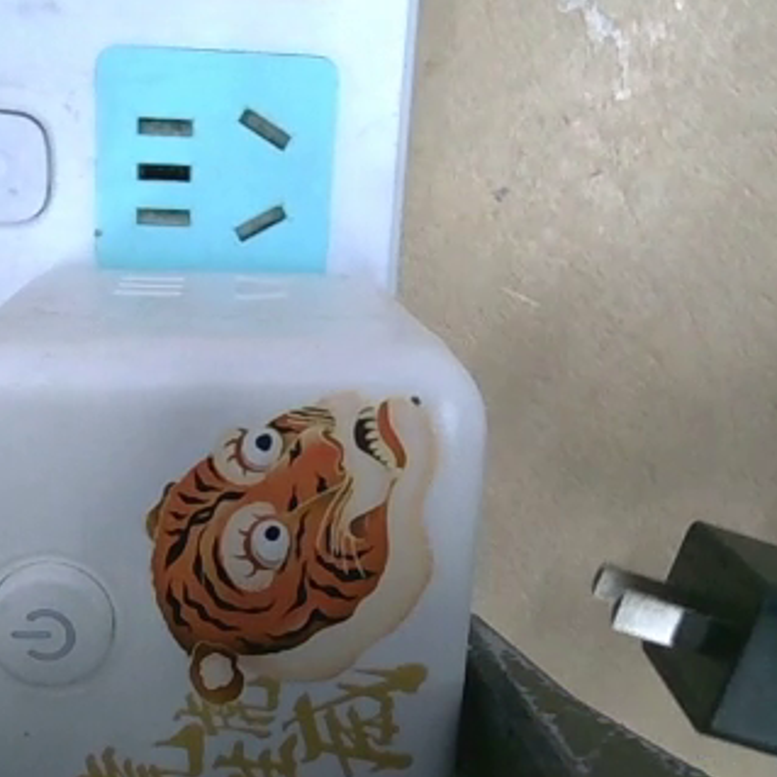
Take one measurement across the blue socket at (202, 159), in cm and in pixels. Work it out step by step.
Real size ≈ 3.4 cm
Endpoints: (96, 154), (332, 167)
Size in pixels = √((332 - 96)² + (167 - 154)²) = 236 px
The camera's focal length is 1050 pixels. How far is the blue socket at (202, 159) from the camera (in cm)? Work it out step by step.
Depth = focal length · real size / size in pixels = 1050 · 3.4 / 236 = 15.1 cm
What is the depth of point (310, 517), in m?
0.102
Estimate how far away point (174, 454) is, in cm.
10.0
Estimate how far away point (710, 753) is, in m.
0.234
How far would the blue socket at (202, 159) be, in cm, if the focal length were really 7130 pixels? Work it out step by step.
Depth = focal length · real size / size in pixels = 7130 · 3.4 / 236 = 102.7 cm
